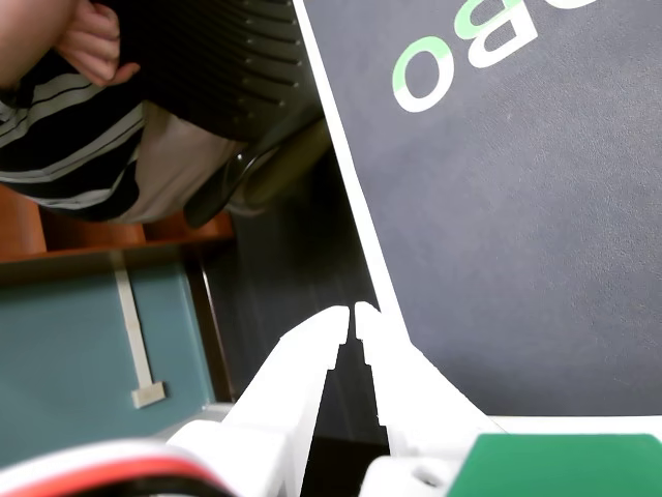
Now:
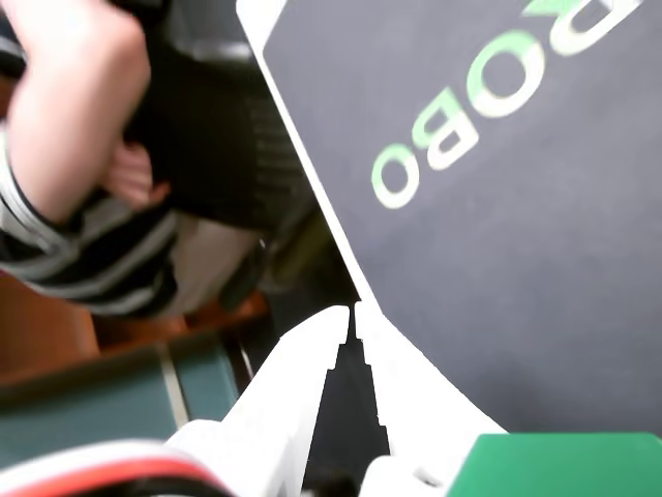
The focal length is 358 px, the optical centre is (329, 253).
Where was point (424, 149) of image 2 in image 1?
[466, 43]
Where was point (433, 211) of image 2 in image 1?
[461, 121]
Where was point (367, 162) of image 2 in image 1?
[392, 54]
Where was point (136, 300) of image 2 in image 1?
[90, 198]
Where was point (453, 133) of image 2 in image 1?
[507, 24]
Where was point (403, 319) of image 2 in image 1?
[400, 242]
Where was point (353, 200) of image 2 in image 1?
[364, 100]
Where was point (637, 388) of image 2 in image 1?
[648, 334]
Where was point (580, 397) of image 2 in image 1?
[582, 337]
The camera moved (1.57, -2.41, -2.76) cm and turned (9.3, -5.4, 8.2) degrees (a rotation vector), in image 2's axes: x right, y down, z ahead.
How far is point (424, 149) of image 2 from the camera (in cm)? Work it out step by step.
Same point in image 1: (466, 43)
Lens distortion: small
Without the rotation = (466, 43) rotated by (-9.3, 5.4, -8.2) degrees = (467, 91)
Parallax in y = 91 - 149 = -58 px
Pixels from centre = 91 - 253 = -162 px
Depth = (focal length * move down - pixels from centre * move ahead) / parallax = (358 * (-2.41) - (-162) * (-2.76)) / (-58) = (-862.78 - 447.12) / (-58) = -1309.9 / (-58) = 22.6 cm
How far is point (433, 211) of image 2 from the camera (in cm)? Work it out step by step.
Same point in image 1: (461, 121)
Lens distortion: small
Without the rotation = (461, 121) rotated by (-9.3, 5.4, -8.2) degrees = (477, 161)
Parallax in y = 161 - 211 = -50 px
Pixels from centre = 161 - 253 = -92 px
Depth = (focal length * move down - pixels from centre * move ahead) / parallax = (358 * (-2.41) - (-92) * (-2.76)) / (-50) = (-862.78 - 253.92) / (-50) = -1116.7 / (-50) = 22.3 cm
